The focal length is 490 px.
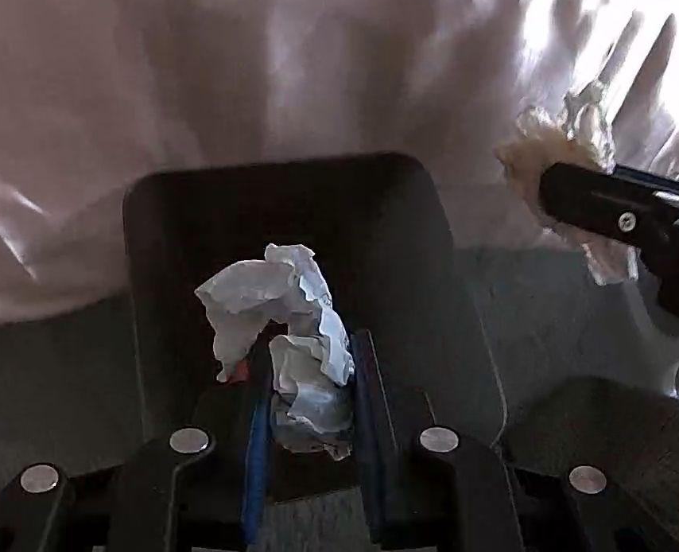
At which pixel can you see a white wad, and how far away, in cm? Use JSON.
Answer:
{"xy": [289, 324], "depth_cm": 12.0}

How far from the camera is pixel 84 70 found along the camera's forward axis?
16.5 cm

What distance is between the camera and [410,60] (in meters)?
0.214

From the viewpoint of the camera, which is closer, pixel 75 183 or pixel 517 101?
pixel 75 183

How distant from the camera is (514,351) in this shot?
533 millimetres

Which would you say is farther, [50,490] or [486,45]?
[486,45]

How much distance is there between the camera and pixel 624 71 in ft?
0.832

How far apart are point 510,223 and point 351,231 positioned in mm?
181

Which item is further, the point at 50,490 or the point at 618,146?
the point at 618,146

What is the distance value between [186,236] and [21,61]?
131 millimetres

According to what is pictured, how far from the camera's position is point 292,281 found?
0.123 m

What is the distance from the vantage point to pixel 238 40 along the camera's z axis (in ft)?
0.582

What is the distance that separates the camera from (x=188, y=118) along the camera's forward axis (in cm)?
22.0

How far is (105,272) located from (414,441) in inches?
11.31

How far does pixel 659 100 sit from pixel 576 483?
32.8 cm

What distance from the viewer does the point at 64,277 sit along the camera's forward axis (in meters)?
0.292

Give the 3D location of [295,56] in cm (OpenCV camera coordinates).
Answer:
(-1.9, -9.4, 19.7)

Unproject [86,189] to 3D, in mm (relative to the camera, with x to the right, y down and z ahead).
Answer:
(-138, -45, 238)
